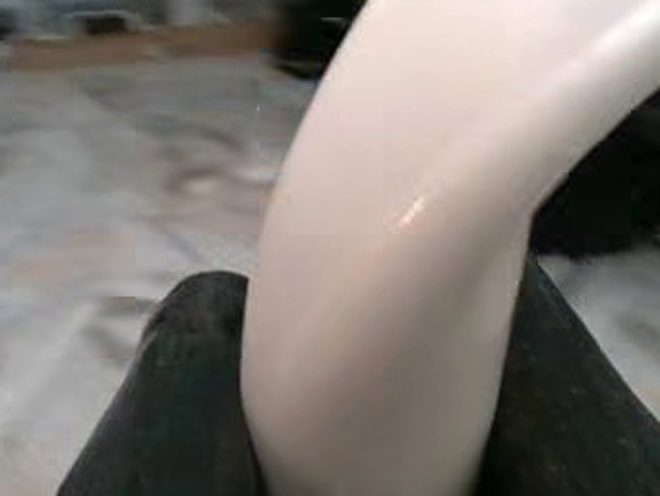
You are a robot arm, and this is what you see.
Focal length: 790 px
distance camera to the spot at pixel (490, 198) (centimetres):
8.1
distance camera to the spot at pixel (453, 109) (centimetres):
8.2
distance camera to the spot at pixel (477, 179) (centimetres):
8.1
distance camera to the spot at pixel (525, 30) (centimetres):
8.0
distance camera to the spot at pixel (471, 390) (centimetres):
6.1
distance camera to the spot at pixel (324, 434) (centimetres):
5.9
